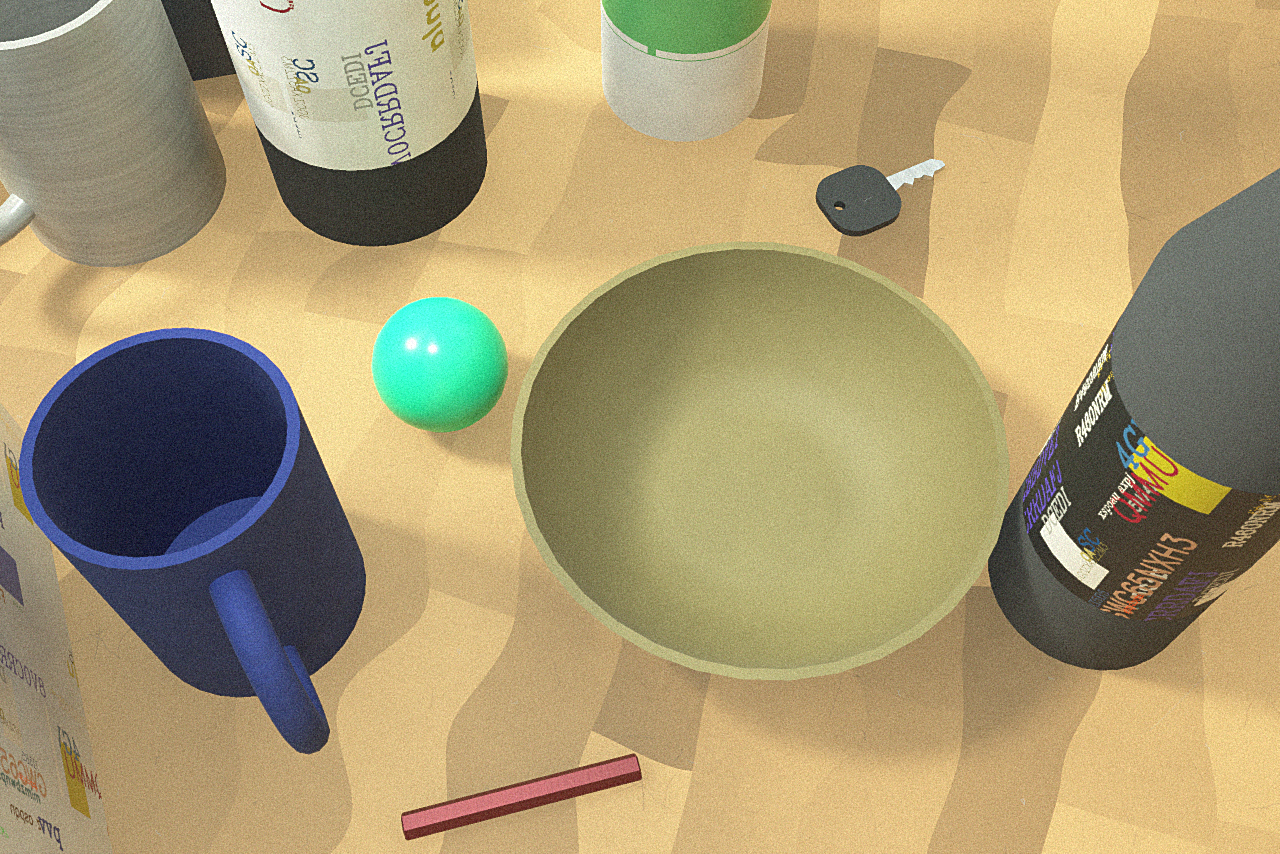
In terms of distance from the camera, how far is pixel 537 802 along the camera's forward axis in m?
0.356

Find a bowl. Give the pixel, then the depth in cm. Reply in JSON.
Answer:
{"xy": [760, 460], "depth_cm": 40.9}

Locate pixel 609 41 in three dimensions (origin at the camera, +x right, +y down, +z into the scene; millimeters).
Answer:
(-11, -135, 458)

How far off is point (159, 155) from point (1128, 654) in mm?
333

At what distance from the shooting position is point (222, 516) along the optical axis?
397 mm

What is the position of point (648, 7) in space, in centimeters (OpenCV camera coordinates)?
(0.3, -13.7, 42.7)

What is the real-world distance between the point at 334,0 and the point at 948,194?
22.6 cm

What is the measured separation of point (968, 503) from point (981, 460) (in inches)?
0.51

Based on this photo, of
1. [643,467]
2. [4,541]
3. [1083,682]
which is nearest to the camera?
[4,541]

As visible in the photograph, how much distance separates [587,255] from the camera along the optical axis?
45.2 centimetres

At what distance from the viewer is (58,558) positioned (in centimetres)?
39.4

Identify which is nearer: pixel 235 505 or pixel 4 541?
pixel 4 541

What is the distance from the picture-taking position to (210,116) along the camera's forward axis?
482mm

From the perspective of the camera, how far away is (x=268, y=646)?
0.983 ft

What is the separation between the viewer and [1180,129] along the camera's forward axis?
1.588ft

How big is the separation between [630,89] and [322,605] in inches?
8.58

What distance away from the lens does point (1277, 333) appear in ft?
0.820

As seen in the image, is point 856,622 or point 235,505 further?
point 235,505
